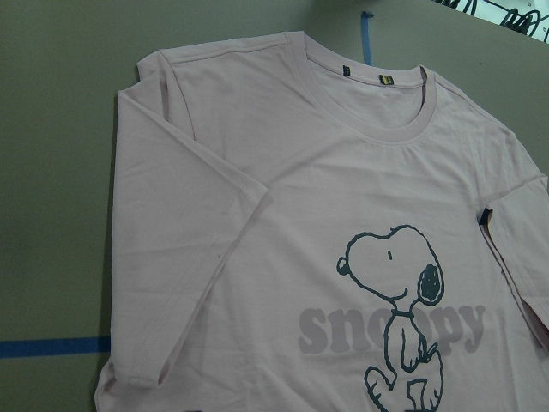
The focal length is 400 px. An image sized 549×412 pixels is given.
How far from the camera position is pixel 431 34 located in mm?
500

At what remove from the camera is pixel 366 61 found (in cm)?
44.2

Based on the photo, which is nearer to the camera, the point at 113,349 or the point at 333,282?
the point at 113,349

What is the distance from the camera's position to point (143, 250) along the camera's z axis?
0.294 metres

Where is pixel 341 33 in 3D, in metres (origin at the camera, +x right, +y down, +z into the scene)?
(0.073, -0.192, 0.438)

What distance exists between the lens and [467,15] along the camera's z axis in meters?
0.543

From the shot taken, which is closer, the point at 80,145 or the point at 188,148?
the point at 80,145

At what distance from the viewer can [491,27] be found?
0.561m

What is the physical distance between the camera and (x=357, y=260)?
36.6 cm

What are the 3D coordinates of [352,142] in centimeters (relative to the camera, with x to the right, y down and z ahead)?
(7.9, -6.6, 40.3)

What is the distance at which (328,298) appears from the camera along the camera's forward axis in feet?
1.126

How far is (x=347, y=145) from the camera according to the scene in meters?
0.399

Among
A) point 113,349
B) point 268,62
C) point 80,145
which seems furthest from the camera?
point 268,62

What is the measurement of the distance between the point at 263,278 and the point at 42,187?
176 millimetres

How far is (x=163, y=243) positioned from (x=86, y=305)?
0.218 feet

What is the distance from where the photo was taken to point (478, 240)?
1.431 ft

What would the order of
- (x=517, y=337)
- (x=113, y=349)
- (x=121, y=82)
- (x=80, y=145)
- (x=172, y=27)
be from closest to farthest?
(x=113, y=349) → (x=80, y=145) → (x=121, y=82) → (x=172, y=27) → (x=517, y=337)

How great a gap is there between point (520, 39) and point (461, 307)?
0.428 metres

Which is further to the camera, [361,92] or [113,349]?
[361,92]

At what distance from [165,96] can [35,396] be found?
0.772ft

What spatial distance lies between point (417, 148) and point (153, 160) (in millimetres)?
280

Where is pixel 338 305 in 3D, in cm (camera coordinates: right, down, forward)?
(5.5, 8.4, 34.5)

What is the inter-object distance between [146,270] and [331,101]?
0.802 ft
